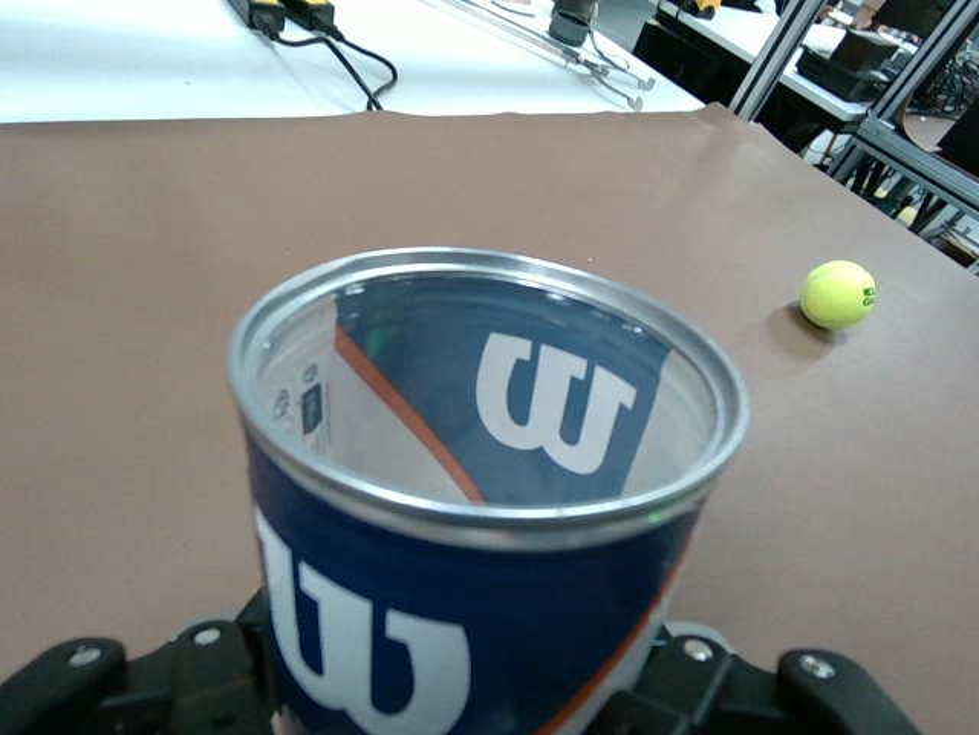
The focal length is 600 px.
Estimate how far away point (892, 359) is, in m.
0.60
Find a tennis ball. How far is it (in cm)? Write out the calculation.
Position in the image: (837, 297)
Edge pixels: (838, 261), (838, 328)
Apparent span = 328 - 261 = 67 px
Actual span ≈ 6.7 cm
Distance = focal length · actual span / apparent span = 600 · 6.7 / 67 = 60.0 cm
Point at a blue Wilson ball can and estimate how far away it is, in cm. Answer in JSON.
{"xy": [491, 437], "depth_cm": 15.2}
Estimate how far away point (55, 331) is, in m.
0.33
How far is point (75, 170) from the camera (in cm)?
42.9
